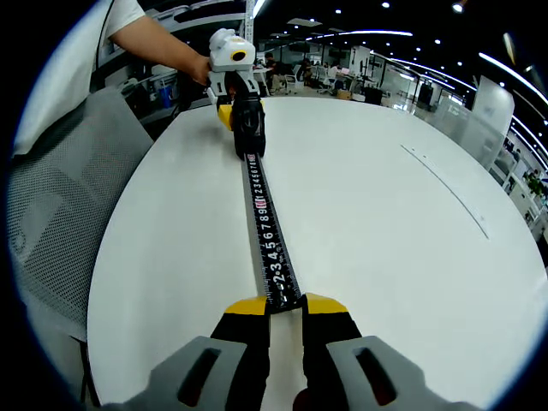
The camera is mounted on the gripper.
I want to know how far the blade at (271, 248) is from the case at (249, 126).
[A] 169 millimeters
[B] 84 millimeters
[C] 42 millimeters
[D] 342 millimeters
[A] 169 millimeters

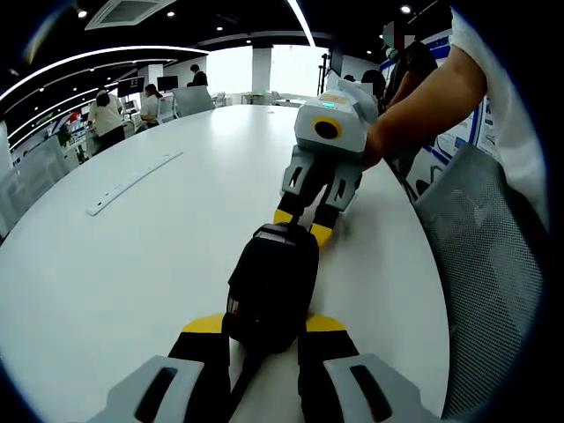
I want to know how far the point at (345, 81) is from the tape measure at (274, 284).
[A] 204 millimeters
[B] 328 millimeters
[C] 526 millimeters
[A] 204 millimeters

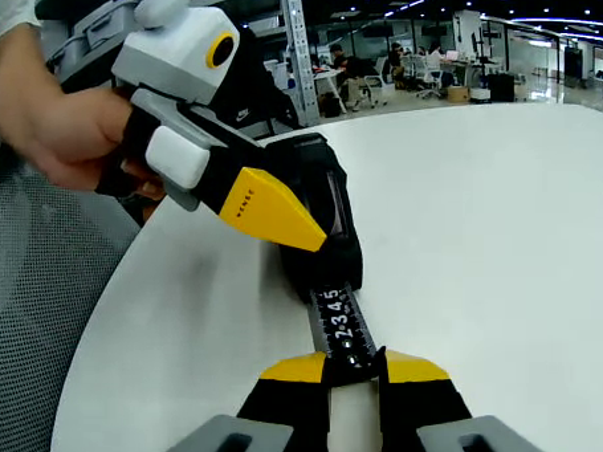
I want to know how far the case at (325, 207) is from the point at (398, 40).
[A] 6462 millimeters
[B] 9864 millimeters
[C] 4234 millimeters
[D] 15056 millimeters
[A] 6462 millimeters

